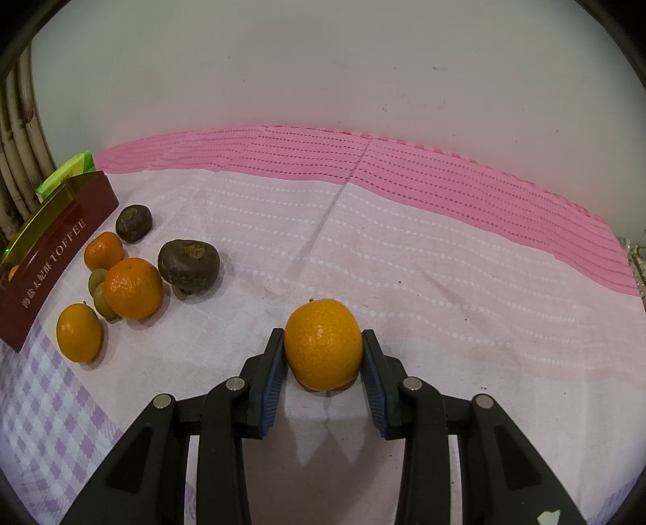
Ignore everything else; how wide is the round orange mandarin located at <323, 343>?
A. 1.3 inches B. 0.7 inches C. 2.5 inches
A
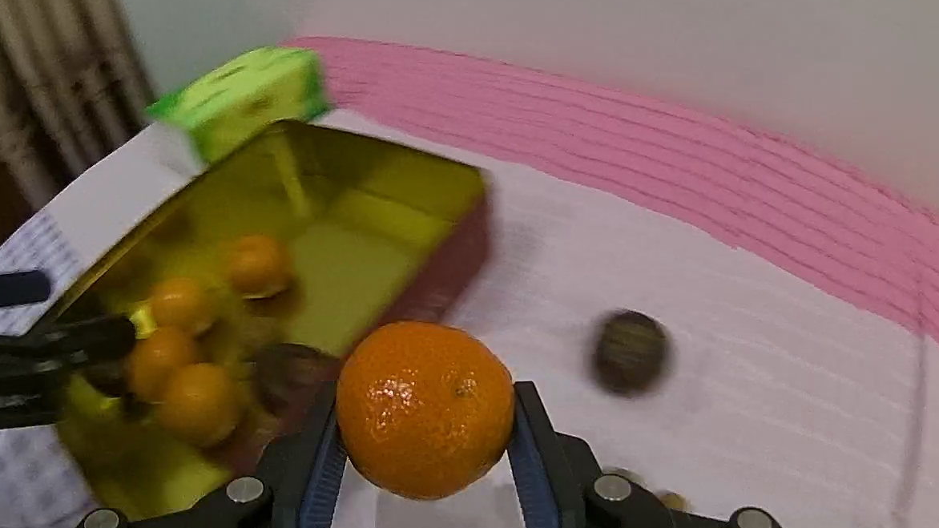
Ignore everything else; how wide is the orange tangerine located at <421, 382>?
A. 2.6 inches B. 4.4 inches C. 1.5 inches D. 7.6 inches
C
